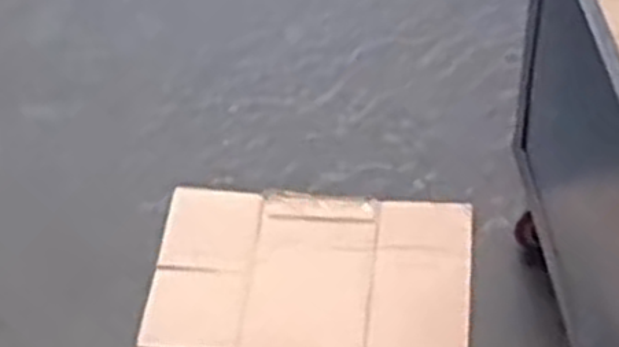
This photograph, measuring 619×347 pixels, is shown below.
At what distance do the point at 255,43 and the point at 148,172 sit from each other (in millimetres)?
410

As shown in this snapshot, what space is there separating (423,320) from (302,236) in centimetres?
25.5

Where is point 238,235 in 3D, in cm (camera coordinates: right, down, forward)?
(-11.8, 10.2, 165.7)

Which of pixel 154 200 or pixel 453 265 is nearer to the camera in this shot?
pixel 453 265

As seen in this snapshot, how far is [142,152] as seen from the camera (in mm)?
1792

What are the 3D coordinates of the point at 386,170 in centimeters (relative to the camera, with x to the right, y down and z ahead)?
(13.6, -0.5, 174.7)

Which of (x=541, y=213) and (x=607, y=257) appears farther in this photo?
(x=541, y=213)

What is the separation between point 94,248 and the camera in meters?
1.683

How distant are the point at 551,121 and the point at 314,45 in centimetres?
76.4

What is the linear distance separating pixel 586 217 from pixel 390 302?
16.02 inches

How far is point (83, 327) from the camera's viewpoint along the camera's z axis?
159.3 centimetres

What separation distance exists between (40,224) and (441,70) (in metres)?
0.806

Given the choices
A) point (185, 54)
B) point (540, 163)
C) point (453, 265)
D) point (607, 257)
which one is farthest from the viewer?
point (185, 54)

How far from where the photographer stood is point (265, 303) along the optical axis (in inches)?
61.94

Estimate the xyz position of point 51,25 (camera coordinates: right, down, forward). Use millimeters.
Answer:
(-527, -304, 2077)

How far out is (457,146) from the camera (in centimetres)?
176.9

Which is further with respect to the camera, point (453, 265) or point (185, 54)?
point (185, 54)

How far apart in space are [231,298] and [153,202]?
0.253m

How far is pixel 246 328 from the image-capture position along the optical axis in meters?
1.545

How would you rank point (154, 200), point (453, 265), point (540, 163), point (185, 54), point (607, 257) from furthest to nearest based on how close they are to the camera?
point (185, 54) > point (154, 200) > point (453, 265) > point (540, 163) > point (607, 257)

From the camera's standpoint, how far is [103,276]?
5.407 ft

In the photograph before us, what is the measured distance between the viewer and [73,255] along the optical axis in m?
1.681

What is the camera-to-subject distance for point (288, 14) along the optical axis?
203.3 cm
